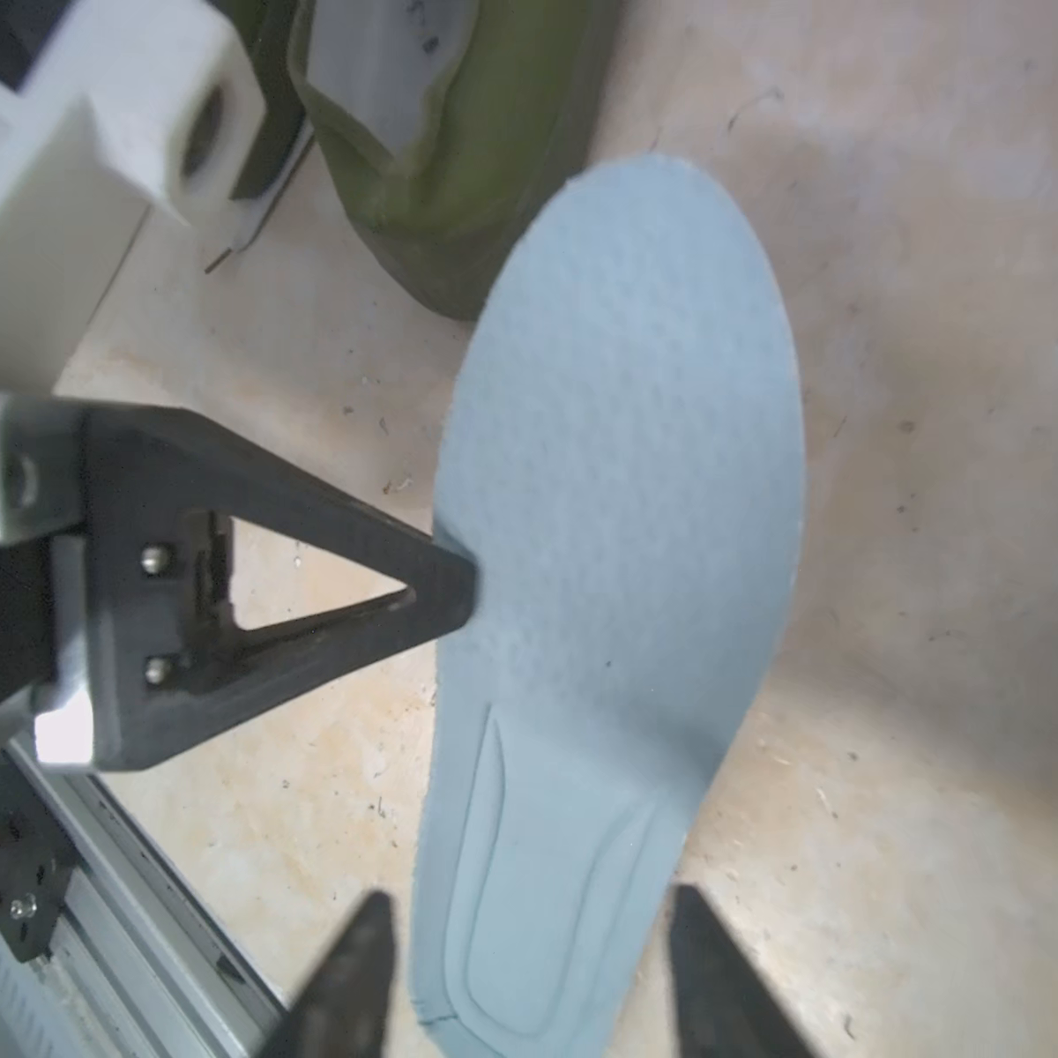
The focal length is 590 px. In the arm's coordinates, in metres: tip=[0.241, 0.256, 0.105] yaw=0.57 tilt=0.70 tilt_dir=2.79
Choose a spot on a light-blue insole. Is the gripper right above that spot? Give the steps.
Light-blue insole: pixel (617, 497)
Spot straight below the gripper: (639, 803)
Gap right in the image ≈ 0.004 m
Gap up in the image ≈ 0.064 m
Image right, in the arm's axes = (cos(yaw), sin(yaw)) = (cos(0.57), sin(0.57)) = (0.842, 0.540)
Image up, in the arm's axes = (-sin(yaw), cos(yaw)) = (-0.540, 0.842)
Move = gap right · image right + gap up · image up = 0.004 · (0.842, 0.540) + 0.064 · (-0.540, 0.842) = (-0.031, 0.056) m
New position = tip + move = (0.241, 0.256) + (-0.031, 0.056) = (0.210, 0.312) m
Distance to move = √((-0.031)² + 0.056²) = 0.064 m
Lined up (within 0.02 m)? 0.064 ≥ 0.02, so no
